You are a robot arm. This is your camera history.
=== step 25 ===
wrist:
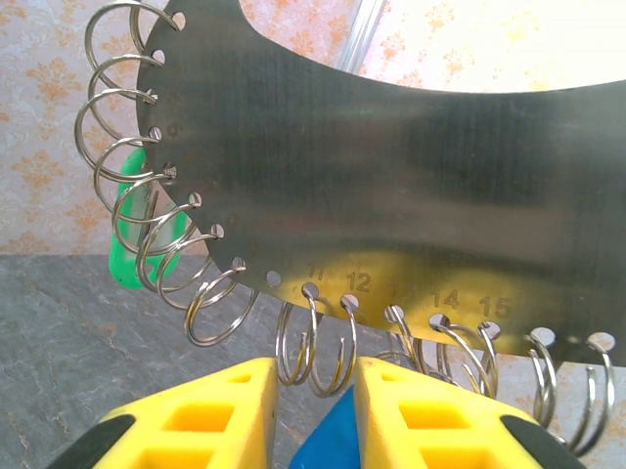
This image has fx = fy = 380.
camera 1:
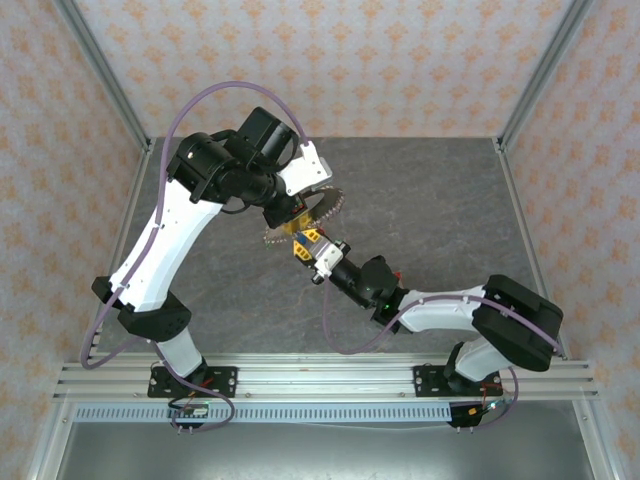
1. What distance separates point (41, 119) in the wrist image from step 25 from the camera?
20 inches
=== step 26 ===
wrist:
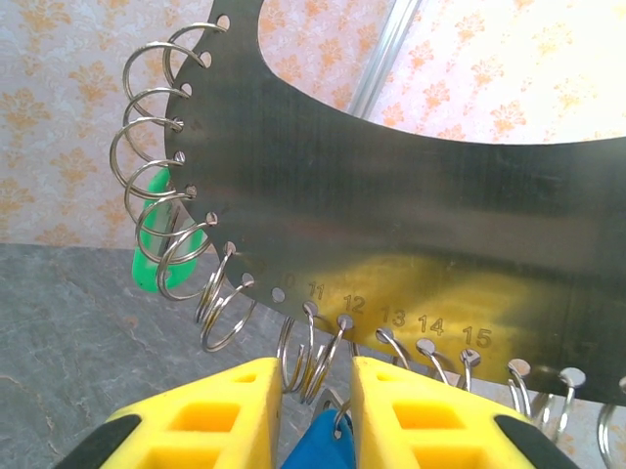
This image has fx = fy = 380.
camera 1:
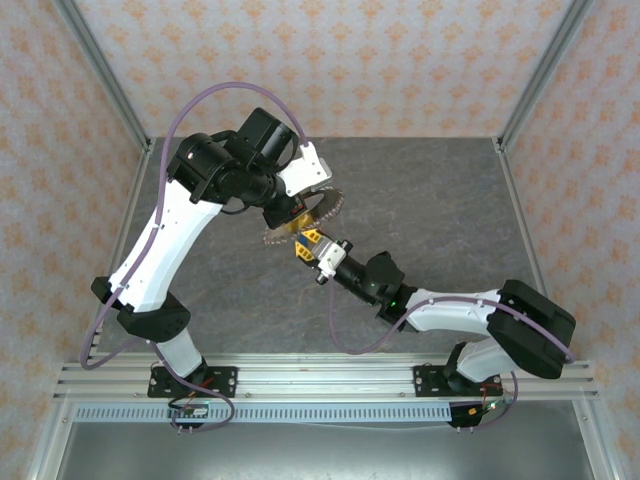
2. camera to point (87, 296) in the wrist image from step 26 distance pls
18 inches
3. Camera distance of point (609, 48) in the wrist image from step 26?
20 inches
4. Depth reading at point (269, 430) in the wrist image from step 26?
3 inches
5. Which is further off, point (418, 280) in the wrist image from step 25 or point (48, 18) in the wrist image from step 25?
point (48, 18) in the wrist image from step 25
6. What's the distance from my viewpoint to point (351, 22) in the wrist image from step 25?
30 inches
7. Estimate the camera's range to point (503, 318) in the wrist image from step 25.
3 inches
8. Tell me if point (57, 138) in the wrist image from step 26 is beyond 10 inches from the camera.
yes
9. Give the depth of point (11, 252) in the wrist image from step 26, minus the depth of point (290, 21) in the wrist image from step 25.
-8 inches
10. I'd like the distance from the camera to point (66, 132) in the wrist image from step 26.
21 inches
